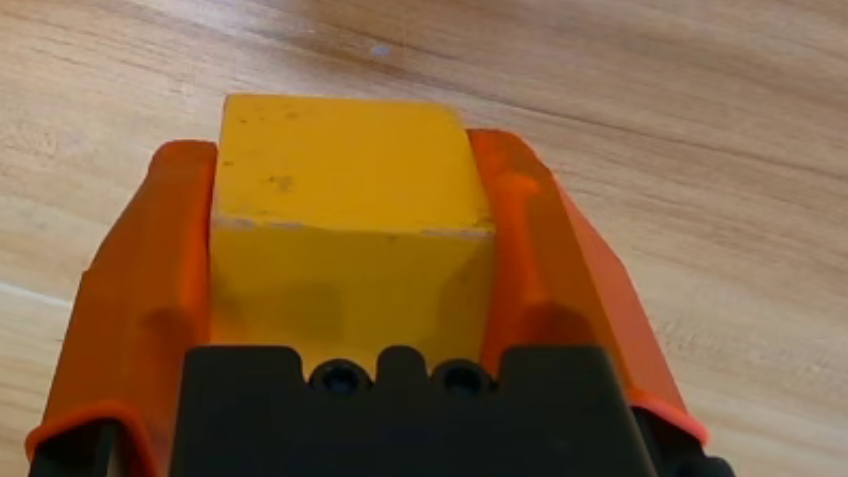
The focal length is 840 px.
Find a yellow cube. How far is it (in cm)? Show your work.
Location: (351, 222)
Edge pixels: (210, 230), (491, 243)
Size in the image = sqrt((491 - 210)^2 + (243 - 230)^2) = 281 px
Physical size ≈ 4.0 cm
Depth = focal length * physical size / size in the image = 840 * 4.0 / 281 = 12.0 cm
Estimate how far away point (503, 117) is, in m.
0.207
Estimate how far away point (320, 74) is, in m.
0.207
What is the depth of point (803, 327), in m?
0.224
